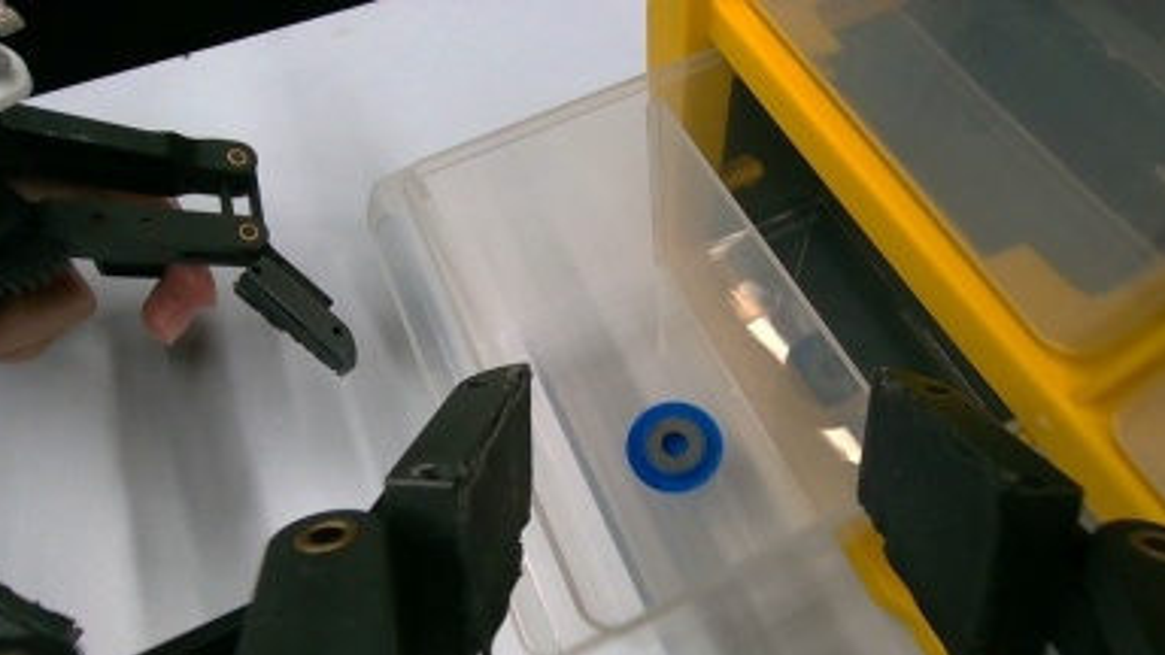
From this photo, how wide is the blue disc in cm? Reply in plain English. 2.8 centimeters
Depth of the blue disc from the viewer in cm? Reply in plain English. Maybe 20.2 centimeters.
